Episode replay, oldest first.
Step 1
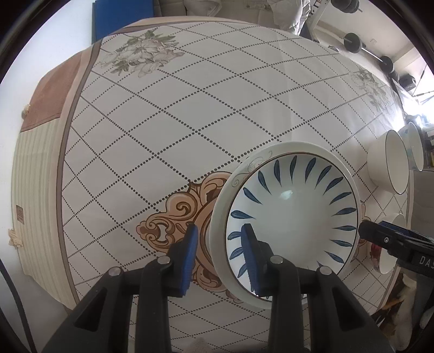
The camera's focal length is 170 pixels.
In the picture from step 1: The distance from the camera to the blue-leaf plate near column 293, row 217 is 18.5 cm.
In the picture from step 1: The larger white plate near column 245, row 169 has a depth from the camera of 16.6 cm.
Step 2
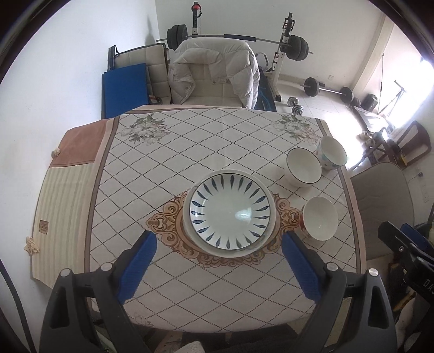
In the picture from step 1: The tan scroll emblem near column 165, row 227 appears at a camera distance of 20.6 cm.
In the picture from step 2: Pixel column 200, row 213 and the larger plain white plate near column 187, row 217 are 3.6 cm apart.
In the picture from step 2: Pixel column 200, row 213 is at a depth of 36.9 cm.
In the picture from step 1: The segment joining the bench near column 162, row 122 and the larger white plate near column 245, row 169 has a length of 13.5 cm.
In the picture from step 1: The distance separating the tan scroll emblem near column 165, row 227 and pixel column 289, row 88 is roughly 27.7 cm.
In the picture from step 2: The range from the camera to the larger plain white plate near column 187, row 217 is 34.4 cm.
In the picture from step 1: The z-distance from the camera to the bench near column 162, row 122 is 21.1 cm.
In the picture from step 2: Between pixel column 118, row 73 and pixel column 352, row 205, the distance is 135.9 cm.
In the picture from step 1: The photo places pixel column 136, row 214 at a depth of 20.7 cm.
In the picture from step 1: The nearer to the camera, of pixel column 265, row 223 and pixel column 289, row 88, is pixel column 265, row 223.
